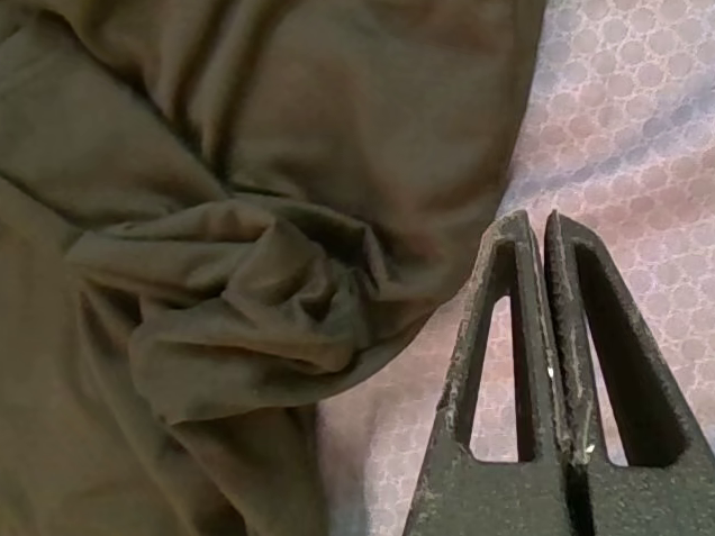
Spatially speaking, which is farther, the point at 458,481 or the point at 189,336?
the point at 189,336

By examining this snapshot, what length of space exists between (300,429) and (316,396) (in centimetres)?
4.2

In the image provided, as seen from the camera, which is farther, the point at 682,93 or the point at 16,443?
the point at 16,443

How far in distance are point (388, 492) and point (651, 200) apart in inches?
5.36

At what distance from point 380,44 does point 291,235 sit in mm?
60

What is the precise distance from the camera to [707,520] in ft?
0.228

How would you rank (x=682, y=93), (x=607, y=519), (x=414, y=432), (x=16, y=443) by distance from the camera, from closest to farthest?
(x=607, y=519) < (x=682, y=93) < (x=414, y=432) < (x=16, y=443)

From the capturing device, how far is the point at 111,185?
0.820 ft

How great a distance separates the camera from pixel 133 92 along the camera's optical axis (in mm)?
251

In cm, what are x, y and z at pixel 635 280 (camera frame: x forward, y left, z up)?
(20.2, -8.1, -0.4)

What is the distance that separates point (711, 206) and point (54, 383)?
10.07 inches

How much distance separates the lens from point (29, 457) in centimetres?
32.7

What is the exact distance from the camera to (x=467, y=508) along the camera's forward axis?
0.075 m

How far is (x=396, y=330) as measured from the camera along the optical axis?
224 millimetres

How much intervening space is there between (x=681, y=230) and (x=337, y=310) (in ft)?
0.333

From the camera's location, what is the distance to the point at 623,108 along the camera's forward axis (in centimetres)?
19.2

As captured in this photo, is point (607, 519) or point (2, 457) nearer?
point (607, 519)

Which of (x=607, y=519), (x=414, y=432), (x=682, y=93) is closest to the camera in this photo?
(x=607, y=519)

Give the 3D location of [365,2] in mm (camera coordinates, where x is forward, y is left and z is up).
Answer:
(211, -3, 77)

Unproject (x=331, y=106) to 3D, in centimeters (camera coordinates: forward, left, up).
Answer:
(22.2, 0.7, 4.9)

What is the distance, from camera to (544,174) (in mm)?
207

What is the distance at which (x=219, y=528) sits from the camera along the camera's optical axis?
0.872 ft

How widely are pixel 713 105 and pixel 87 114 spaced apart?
7.65 inches
